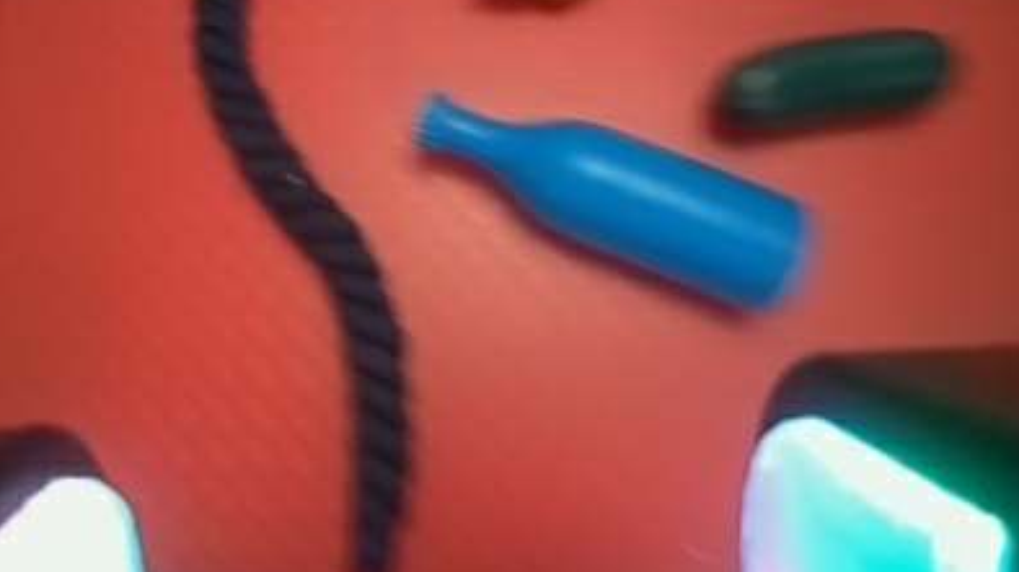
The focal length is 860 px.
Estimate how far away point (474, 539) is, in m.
0.23
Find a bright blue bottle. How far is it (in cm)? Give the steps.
Position in the image: (728, 236)
Edges: (423, 119), (799, 265)
Size in pixels = sqrt((799 - 423)^2 + (265 - 119)^2) = 403 px
Physical size: about 11.0 cm
Depth = focal length * physical size / size in pixels = 860 * 11.0 / 403 = 23.5 cm
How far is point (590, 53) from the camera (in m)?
0.26
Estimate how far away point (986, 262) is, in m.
0.25
